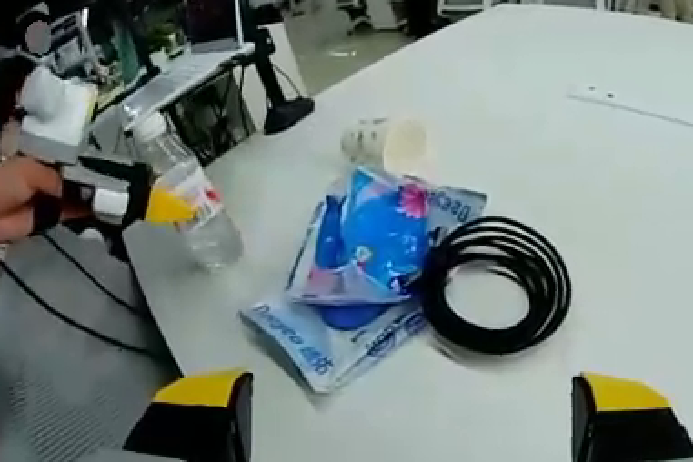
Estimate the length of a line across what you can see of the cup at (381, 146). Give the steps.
Actual size ≈ 9.8 cm
Edge pixels: (341, 146), (426, 146)
Size in the image = 426 − 341 = 85 px
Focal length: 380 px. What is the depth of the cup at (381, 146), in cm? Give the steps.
Depth = focal length × actual size / size in the image = 380 × 9.8 / 85 = 43.8 cm
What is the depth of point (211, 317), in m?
0.322
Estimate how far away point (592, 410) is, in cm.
8.0
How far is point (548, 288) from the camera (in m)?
0.261
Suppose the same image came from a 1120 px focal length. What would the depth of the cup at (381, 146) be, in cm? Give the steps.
Depth = focal length × actual size / size in the image = 1120 × 9.8 / 85 = 129.1 cm
